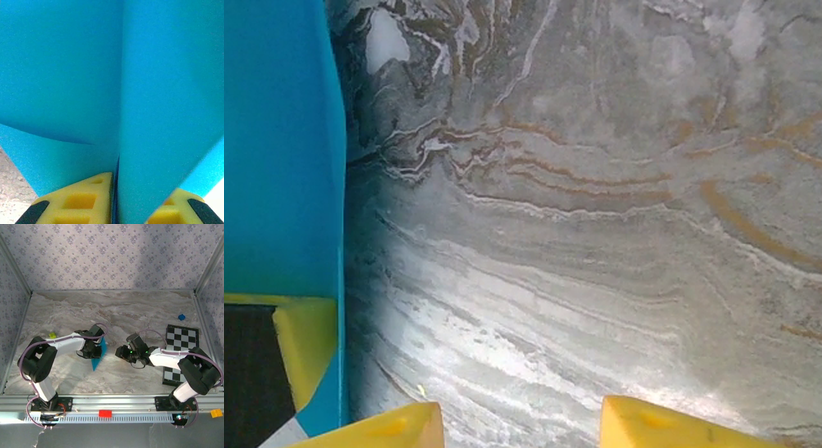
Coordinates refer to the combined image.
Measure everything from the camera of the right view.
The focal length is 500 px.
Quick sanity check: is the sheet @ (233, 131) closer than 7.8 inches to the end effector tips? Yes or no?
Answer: Yes.
